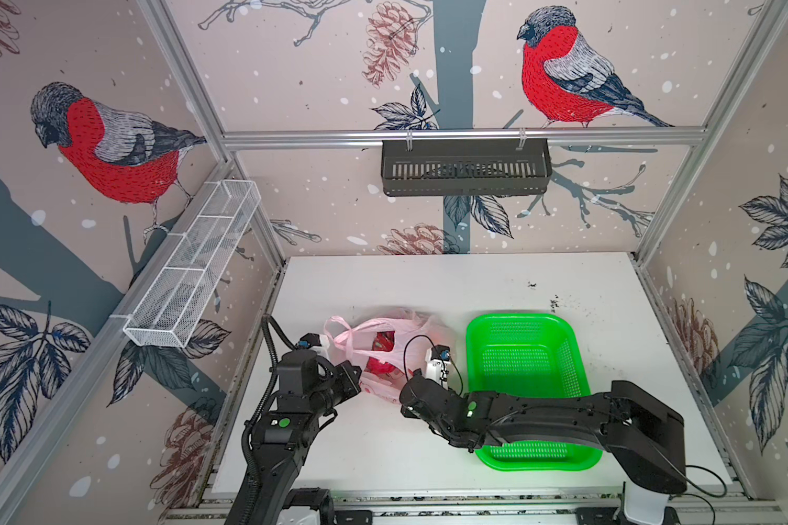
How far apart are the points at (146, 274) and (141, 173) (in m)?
0.20
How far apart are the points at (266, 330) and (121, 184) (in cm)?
40.3
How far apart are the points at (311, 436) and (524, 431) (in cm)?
32.5
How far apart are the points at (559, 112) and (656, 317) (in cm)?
64.0
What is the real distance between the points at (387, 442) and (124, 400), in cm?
50.3
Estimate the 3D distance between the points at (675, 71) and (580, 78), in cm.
20.6
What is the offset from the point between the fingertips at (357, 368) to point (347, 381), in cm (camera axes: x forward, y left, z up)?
-10.8, -0.4, -0.2
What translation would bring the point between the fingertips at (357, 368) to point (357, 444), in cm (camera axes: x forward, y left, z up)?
4.2, 1.0, -18.0
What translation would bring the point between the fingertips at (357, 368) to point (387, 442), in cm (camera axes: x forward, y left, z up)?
4.0, -5.8, -17.6
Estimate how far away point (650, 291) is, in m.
1.22
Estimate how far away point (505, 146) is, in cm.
96.3
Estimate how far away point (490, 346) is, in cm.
102.1
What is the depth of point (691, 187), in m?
1.05
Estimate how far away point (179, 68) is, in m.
0.82
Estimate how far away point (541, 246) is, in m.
1.27
